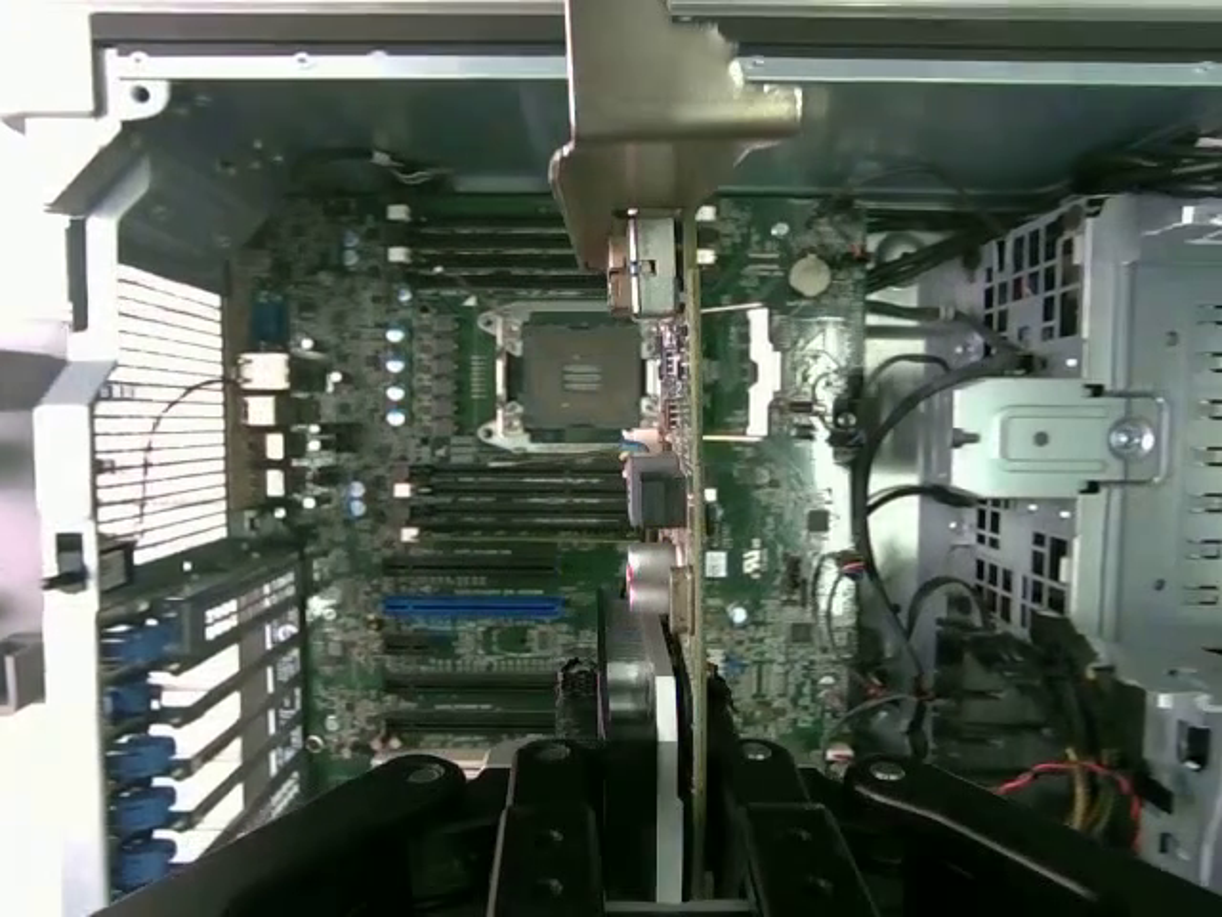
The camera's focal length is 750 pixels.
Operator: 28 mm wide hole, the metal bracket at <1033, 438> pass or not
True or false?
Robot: false
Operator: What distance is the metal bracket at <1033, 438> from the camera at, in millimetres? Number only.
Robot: 300
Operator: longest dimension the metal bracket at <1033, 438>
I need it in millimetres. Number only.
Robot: 85
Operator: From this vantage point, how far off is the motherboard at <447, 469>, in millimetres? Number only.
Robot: 379
